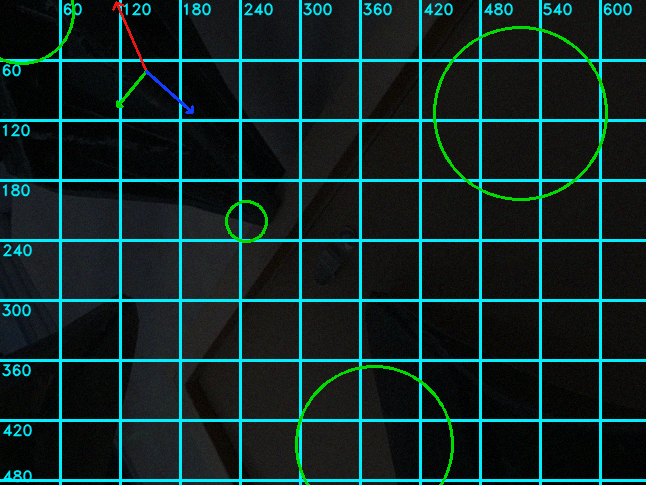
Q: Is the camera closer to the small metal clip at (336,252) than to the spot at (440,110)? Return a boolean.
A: False
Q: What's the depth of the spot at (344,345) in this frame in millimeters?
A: 168 mm
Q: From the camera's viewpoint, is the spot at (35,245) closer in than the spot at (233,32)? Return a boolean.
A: False
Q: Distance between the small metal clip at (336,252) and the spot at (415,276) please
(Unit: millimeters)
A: 29 mm
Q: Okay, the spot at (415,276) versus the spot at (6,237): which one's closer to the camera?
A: The spot at (415,276)
